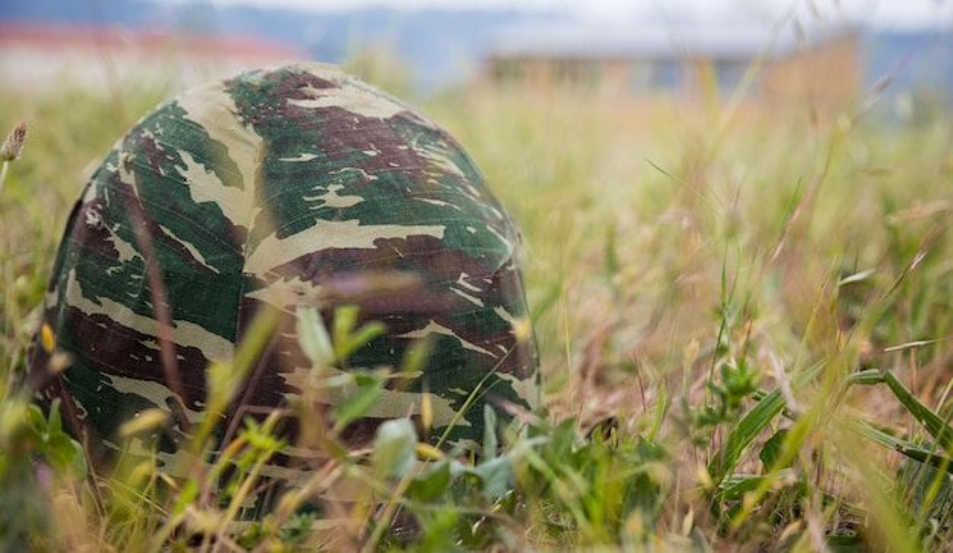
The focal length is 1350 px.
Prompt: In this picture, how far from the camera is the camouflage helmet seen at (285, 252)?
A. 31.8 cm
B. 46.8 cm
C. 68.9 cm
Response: C. 68.9 cm

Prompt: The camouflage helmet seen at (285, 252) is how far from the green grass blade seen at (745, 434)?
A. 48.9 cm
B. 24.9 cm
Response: B. 24.9 cm

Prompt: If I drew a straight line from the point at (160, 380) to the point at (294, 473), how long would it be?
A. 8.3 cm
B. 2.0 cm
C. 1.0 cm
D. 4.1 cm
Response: A. 8.3 cm

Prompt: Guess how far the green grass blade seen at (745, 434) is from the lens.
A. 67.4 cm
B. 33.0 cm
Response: A. 67.4 cm

